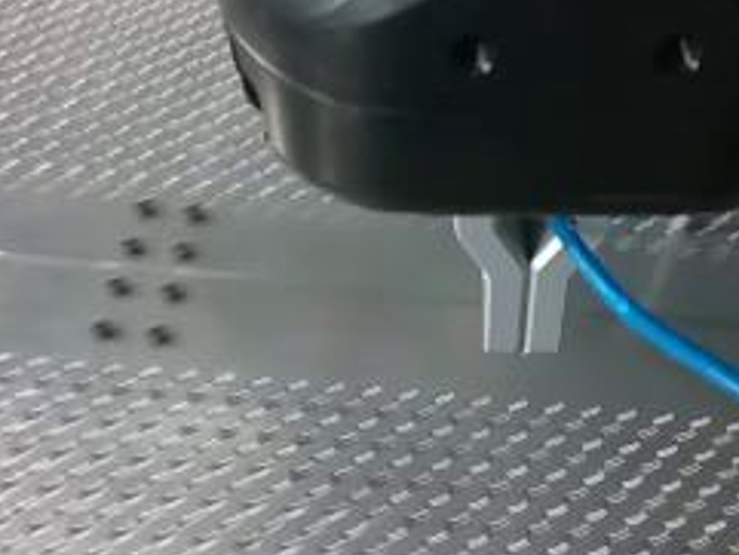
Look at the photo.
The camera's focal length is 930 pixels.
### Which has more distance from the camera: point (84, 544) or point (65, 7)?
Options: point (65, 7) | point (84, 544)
point (65, 7)

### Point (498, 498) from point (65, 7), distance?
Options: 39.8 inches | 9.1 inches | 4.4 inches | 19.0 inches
19.0 inches

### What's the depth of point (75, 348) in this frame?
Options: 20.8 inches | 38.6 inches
20.8 inches

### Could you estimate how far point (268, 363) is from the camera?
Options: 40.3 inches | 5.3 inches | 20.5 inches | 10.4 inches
20.5 inches

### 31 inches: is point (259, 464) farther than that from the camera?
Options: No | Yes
No

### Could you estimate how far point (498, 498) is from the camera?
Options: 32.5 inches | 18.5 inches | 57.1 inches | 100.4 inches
18.5 inches

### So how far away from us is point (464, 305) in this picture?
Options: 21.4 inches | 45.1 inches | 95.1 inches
21.4 inches

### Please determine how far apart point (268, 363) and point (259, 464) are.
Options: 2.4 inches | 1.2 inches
2.4 inches

